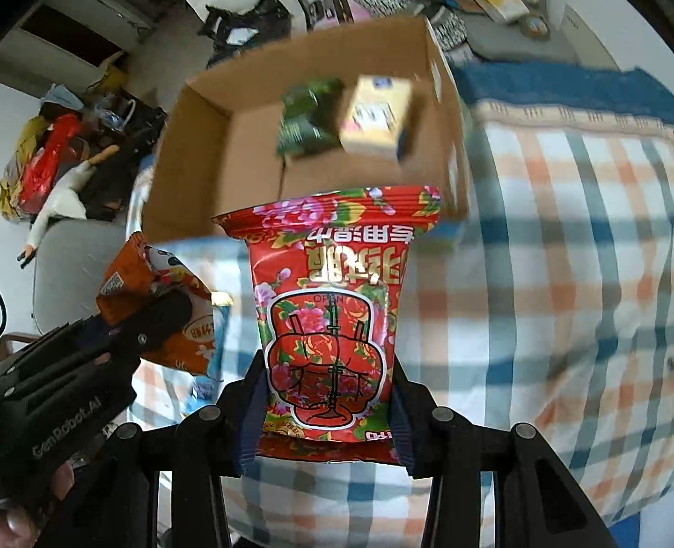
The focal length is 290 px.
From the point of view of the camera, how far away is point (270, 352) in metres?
0.100

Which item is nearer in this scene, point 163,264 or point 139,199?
point 163,264

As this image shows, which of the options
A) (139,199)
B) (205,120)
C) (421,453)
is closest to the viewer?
(421,453)

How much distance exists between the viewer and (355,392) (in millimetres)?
97

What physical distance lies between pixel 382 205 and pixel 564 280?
271 mm

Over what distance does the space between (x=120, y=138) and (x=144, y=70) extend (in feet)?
5.328

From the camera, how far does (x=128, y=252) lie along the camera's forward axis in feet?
0.409

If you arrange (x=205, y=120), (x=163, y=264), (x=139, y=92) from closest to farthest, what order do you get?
(x=163, y=264) → (x=205, y=120) → (x=139, y=92)

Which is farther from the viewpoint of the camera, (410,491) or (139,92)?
(139,92)

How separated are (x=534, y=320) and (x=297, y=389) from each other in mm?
257

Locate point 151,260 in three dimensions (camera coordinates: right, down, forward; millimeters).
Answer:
(-96, -8, 129)

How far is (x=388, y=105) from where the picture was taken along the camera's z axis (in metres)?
0.274

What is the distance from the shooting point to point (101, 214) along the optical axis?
1463mm

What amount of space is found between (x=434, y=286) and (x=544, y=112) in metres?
0.282

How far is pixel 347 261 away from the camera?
0.091 metres

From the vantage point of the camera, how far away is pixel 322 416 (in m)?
0.099

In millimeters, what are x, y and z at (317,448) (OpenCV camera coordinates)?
(-7, 70, 101)

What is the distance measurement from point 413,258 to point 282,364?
221mm

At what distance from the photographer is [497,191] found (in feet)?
0.889

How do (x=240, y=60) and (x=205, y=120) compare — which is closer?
(x=240, y=60)

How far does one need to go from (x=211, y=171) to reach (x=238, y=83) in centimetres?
14.4

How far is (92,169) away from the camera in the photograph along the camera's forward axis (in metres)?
1.118

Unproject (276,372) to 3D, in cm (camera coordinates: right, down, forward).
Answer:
(-2.2, 3.6, 10.0)
